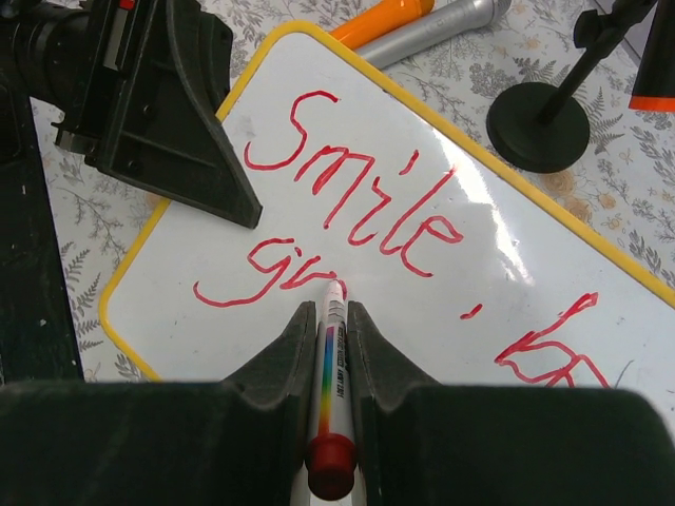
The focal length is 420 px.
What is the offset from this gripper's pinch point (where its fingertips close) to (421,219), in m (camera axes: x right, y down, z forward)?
(0.040, -0.037, 0.045)

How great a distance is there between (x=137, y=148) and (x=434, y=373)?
18.8cm

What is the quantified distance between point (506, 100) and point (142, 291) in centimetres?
43.3

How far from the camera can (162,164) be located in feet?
0.706

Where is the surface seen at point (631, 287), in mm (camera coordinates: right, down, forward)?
(124, 13, 173)

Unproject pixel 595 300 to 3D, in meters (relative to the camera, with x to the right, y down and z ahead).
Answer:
(0.111, 0.019, 0.177)

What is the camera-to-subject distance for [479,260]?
189 mm

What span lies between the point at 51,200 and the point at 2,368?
0.170 metres

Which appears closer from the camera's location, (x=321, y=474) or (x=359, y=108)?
(x=321, y=474)

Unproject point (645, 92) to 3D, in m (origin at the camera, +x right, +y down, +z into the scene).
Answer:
(0.220, -0.118, 0.293)

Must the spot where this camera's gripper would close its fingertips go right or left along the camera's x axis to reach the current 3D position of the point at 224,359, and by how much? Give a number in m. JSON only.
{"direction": "left", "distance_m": 0.060}

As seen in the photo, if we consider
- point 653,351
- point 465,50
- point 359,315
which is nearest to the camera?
point 359,315

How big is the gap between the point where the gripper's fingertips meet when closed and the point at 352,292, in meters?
0.055

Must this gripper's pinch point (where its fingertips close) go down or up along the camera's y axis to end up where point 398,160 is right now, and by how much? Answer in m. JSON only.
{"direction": "up", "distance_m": 0.065}

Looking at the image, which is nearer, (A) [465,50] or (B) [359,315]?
(B) [359,315]

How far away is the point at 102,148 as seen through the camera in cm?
20.7

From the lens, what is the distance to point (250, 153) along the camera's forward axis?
8.40 inches

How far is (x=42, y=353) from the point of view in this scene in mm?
384

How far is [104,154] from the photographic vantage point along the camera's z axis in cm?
20.7

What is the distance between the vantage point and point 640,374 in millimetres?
175

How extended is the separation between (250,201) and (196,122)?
4.9 centimetres

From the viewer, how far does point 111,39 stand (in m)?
0.200

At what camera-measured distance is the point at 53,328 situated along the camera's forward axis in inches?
15.43

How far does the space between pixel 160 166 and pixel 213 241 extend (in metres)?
0.048

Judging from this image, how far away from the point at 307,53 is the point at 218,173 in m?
0.074

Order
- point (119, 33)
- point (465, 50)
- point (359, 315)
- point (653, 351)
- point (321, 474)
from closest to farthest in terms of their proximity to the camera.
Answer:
point (321, 474) < point (359, 315) < point (653, 351) < point (119, 33) < point (465, 50)
